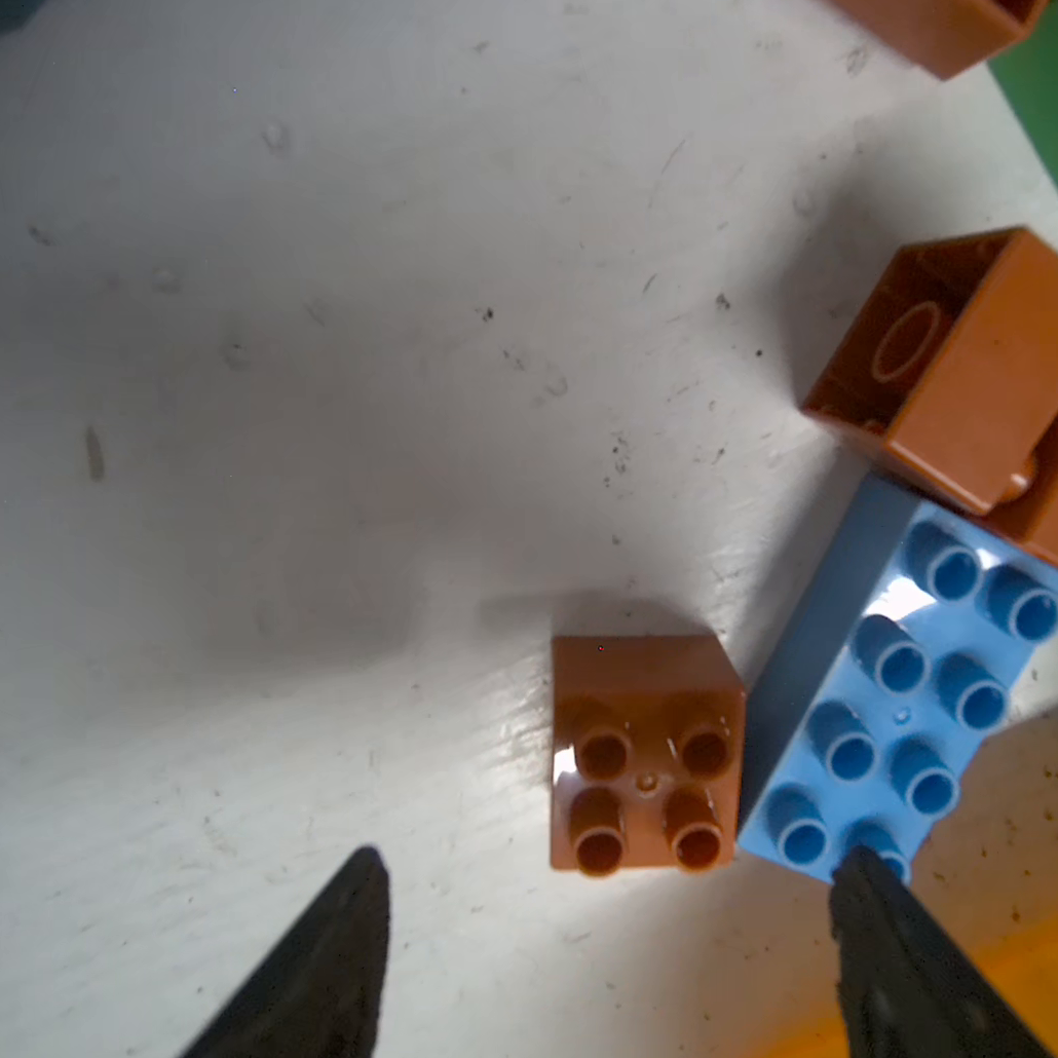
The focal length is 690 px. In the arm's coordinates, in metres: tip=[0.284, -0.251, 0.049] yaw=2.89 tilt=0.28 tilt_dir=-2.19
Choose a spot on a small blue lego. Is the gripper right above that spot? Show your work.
Small blue lego: at (923, 617)
Going straight down, the gripper lands at: (591, 802)
Gap right in the picture ≈ 0.055 m
Gap up in the picture ≈ 0.026 m
Picture right, in the arm's axes = (cos(yaw), sin(yaw)) = (cos(2.89), sin(2.89)) = (-0.969, 0.249)
Picture up, in the arm's axes = (-sin(yaw), cos(yaw)) = (-0.249, -0.969)
Move = gap right × picture right + gap up × picture up = 0.055 × (-0.969, 0.249) + 0.026 × (-0.249, -0.969) = (-0.060, -0.011) m
New position = tip + move = (0.284, -0.251) + (-0.060, -0.011) = (0.224, -0.262) m
Length of the move = √((-0.060)² + (-0.011)²) = 0.061 m
Lined up (within 0.02 m)? 0.061 ≥ 0.02, so no
